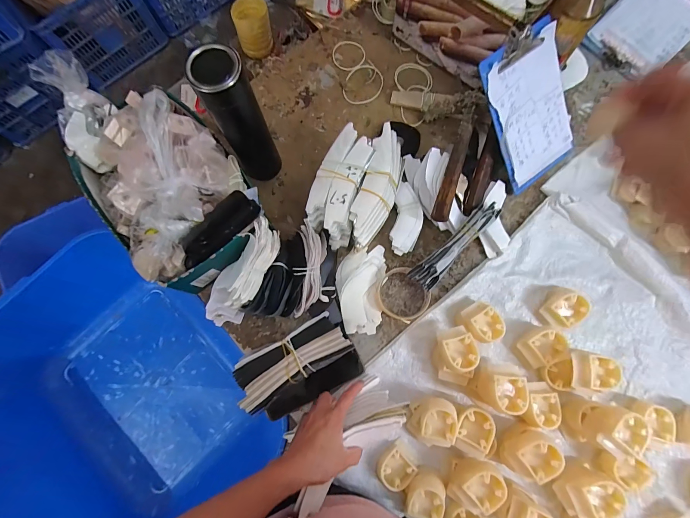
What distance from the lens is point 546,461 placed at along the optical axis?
15.95 inches

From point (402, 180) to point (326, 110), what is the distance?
8.04 inches

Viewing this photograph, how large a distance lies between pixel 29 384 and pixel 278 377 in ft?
2.184

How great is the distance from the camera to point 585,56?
598 millimetres

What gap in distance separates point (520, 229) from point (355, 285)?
0.299 meters

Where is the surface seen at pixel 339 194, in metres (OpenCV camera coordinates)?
(-0.009, -0.098, 0.473)

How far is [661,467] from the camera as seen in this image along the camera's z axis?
464 millimetres

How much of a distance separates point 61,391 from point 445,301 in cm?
89.0

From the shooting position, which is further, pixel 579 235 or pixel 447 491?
pixel 579 235

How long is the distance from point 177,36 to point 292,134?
4.693 ft

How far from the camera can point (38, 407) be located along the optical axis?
0.680 m

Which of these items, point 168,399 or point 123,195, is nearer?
point 123,195

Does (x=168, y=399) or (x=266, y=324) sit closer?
(x=266, y=324)

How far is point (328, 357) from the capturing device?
1.479 feet

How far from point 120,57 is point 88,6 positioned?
0.617ft

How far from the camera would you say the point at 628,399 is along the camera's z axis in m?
0.482

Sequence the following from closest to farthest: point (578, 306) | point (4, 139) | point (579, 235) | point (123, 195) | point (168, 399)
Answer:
point (123, 195), point (578, 306), point (579, 235), point (168, 399), point (4, 139)

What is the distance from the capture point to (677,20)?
0.608 m

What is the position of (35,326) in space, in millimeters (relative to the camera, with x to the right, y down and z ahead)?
(-671, 147, 662)

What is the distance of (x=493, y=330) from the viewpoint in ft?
1.576

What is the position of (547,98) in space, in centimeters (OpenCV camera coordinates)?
(32.5, -25.9, 50.2)

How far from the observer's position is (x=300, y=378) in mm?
437

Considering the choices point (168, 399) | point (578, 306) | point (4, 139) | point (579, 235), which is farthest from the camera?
point (4, 139)
